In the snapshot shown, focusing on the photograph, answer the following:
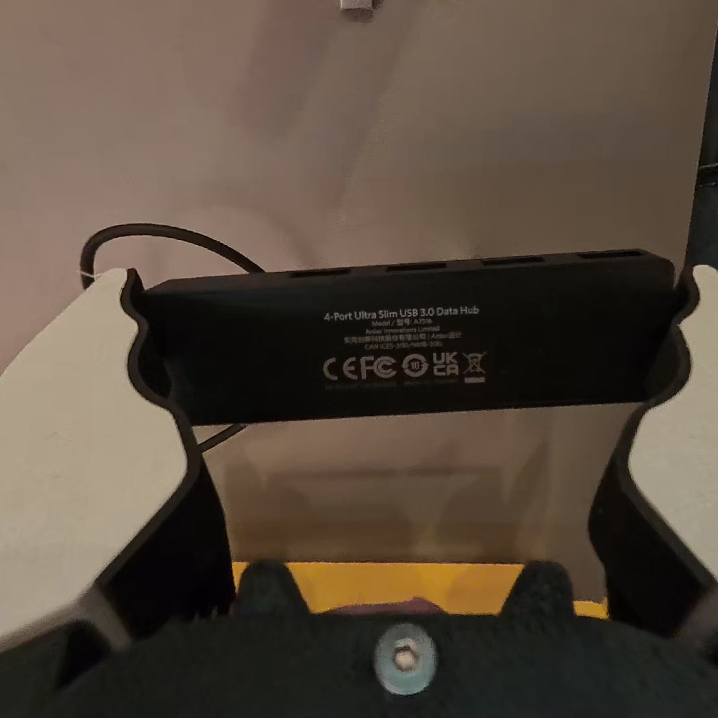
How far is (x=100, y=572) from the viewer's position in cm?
6.6

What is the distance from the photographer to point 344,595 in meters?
0.254

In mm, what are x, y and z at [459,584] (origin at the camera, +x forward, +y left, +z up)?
(259, -50, -102)

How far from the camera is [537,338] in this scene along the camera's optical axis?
10.4cm

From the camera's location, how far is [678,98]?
181 mm

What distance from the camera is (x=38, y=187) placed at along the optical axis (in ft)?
0.701

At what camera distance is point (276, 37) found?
184 millimetres

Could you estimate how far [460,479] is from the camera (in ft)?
0.843

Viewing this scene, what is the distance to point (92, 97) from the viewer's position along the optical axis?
198mm

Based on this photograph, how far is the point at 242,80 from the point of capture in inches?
7.53

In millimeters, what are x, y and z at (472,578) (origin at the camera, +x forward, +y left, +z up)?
(263, -57, -101)

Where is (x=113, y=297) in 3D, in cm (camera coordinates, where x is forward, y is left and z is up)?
(10.9, 4.7, 1.4)
